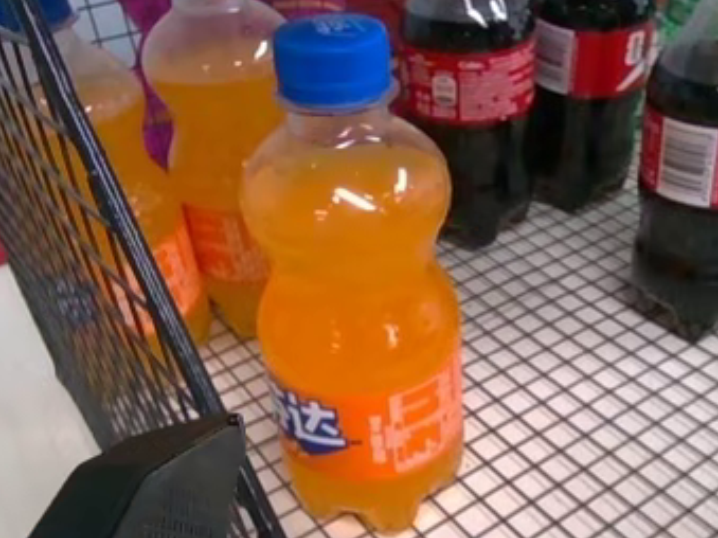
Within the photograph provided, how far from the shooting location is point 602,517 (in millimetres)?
256

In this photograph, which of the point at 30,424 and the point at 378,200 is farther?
the point at 30,424

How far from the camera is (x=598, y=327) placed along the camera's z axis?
1.124 ft

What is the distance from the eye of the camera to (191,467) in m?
0.086

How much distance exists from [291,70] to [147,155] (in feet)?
0.392

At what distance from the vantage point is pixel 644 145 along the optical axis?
1.005 feet

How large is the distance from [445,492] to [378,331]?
0.082 m

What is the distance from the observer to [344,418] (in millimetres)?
234

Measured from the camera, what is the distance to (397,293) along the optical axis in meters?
0.224

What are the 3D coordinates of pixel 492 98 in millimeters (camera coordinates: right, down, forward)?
(57, -71, 354)

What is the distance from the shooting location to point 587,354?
0.329 meters

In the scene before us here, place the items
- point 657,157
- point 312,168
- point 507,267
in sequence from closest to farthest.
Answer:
point 312,168, point 657,157, point 507,267

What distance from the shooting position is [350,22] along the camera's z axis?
0.672 feet

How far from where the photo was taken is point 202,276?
1.113 ft

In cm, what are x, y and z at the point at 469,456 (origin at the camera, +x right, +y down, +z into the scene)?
(4.0, 6.7, 29.1)

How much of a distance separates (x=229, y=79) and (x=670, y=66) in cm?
15.3

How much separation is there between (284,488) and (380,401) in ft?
0.243

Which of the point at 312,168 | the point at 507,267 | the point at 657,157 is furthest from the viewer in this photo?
the point at 507,267

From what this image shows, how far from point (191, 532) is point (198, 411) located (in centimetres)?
4.4

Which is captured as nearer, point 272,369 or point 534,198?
point 272,369

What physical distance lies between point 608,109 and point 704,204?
0.105m

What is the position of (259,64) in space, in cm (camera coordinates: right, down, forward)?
(-3.3, -6.9, 29.7)
